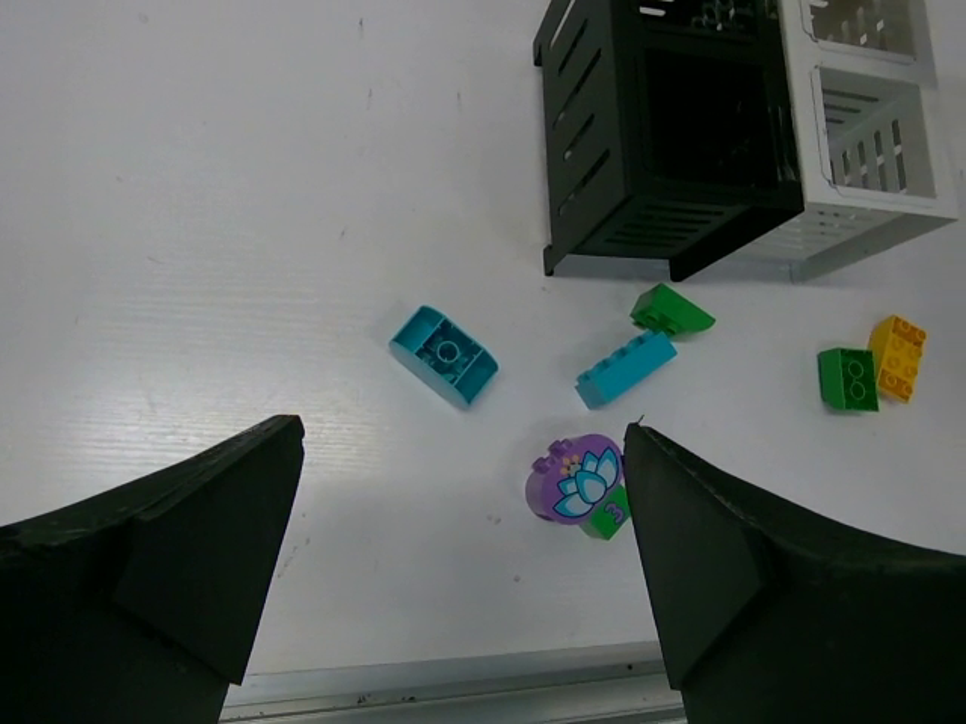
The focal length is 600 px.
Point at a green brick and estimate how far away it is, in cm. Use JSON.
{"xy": [847, 370], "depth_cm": 43.7}
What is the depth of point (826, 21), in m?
0.420
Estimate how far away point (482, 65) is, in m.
0.439
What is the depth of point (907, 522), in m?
0.452
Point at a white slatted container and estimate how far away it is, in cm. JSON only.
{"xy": [877, 165], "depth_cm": 38.0}
